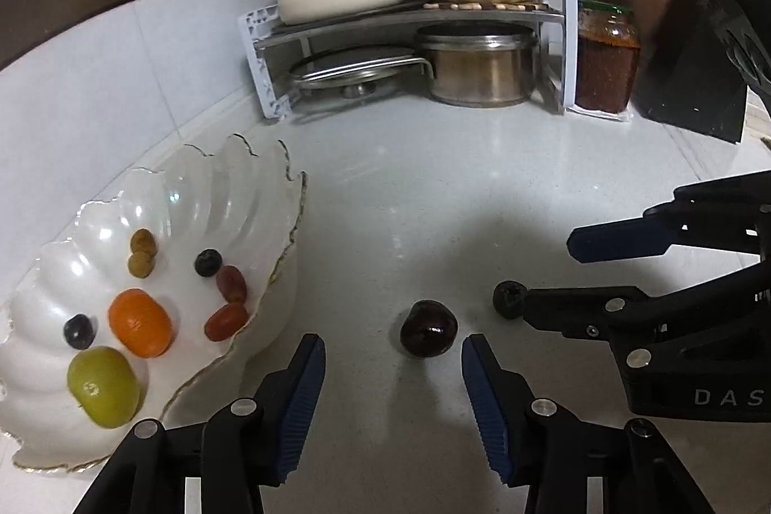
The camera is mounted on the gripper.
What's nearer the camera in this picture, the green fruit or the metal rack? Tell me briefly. Looks like the green fruit.
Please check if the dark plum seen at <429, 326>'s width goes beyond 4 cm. nope
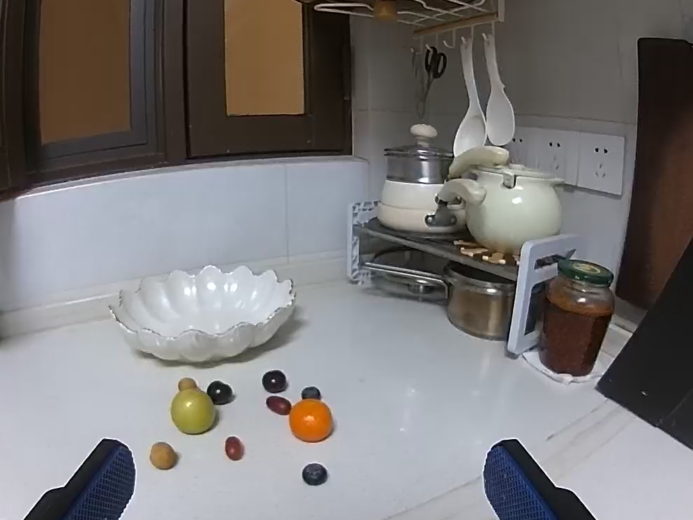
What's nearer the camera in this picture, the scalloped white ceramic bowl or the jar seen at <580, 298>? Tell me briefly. Looks like the jar.
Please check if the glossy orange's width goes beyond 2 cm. yep
